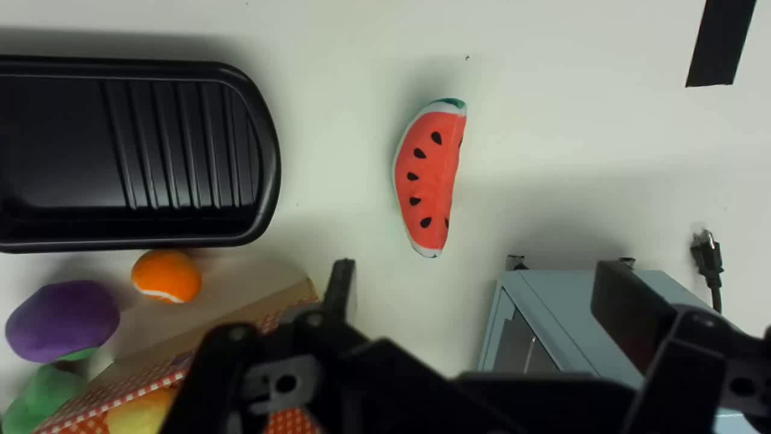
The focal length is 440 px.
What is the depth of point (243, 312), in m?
0.432
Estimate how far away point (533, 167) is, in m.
0.433
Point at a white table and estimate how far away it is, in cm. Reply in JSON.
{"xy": [337, 72], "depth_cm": 36.8}
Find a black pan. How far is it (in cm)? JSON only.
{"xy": [181, 157], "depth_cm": 37.3}
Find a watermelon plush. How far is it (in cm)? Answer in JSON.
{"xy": [427, 175], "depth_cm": 37.3}
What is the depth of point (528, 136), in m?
0.418
